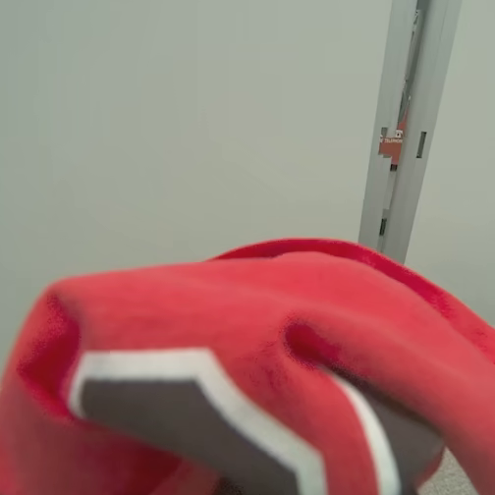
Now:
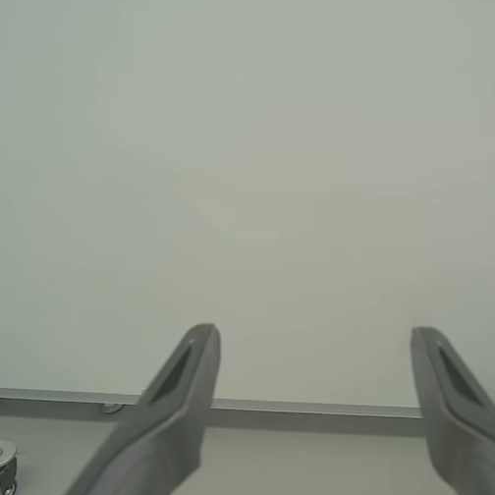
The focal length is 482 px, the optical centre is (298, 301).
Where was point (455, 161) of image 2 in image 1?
[250, 170]
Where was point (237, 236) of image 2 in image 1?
[55, 237]
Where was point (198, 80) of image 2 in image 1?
[5, 89]
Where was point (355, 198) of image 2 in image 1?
[166, 202]
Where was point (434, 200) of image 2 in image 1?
[236, 204]
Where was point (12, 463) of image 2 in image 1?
out of view
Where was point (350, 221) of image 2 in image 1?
[164, 222]
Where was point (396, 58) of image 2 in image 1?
[191, 81]
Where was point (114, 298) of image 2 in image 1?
out of view
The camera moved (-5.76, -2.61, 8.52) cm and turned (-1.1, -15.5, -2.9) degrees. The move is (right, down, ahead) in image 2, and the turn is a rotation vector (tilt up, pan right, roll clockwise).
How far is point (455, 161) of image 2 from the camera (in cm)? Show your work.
Same point in image 1: (250, 170)
Lens distortion: small
Corrected for the turn = (250, 170) rotated by (1.1, 15.5, 2.9) degrees = (389, 159)
Disparity in x = 389 - 455 = -66 px
Pixels from centre = 389 - 298 = 91 px
Depth = (focal length × move right - pixels from centre × move ahead) / disparity = (482 × (-5.76) - 91 × 8.52) / (-66) = (-2776.32 - 775.32) / (-66) = -3551.64 / (-66) = 53.8 cm
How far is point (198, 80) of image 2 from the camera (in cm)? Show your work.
Same point in image 1: (5, 89)
Lens distortion: too large to triangulate
Depth ≈ 50.6 cm
